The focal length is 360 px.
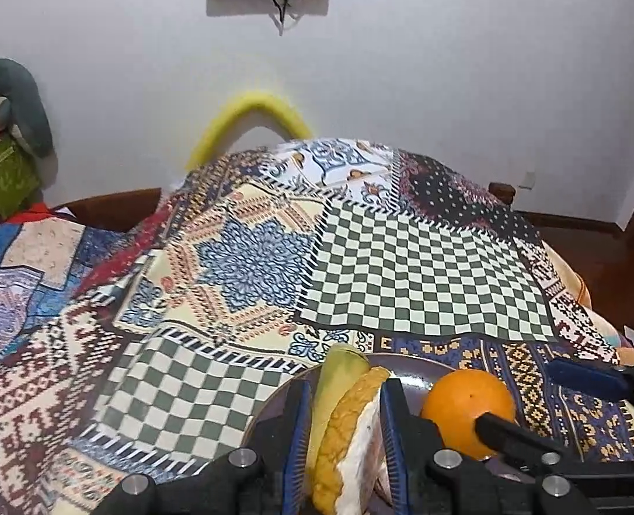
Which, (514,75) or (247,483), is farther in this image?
(514,75)

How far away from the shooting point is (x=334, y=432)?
0.170 meters

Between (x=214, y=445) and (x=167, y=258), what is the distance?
0.201m

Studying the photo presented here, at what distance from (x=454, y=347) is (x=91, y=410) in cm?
30.5

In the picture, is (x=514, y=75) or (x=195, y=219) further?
(x=514, y=75)

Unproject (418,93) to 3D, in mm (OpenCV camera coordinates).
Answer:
(369, -638, 1236)

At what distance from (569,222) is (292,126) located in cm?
157.3

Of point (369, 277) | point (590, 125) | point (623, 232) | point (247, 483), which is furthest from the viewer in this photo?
point (623, 232)

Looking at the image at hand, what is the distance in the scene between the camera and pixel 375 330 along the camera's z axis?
31.5cm

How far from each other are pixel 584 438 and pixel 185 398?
0.316m

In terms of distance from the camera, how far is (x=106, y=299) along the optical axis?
0.980 ft

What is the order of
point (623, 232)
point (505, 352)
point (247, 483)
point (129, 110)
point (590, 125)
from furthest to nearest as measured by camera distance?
point (623, 232), point (590, 125), point (129, 110), point (505, 352), point (247, 483)

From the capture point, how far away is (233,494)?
0.059 m

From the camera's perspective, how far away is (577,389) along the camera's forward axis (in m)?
0.159

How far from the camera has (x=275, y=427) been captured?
8.6 centimetres

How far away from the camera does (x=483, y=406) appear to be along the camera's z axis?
0.188 meters

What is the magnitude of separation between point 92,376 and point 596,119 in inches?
79.20

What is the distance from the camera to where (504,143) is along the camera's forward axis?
4.520 feet

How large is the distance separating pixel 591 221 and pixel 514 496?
7.530 ft

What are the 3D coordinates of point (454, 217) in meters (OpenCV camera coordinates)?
(0.192, -0.060, 0.481)

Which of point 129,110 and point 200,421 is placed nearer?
point 200,421

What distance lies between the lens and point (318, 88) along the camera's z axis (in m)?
1.206

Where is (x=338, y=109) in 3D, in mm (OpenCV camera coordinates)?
(72, -555, 1263)
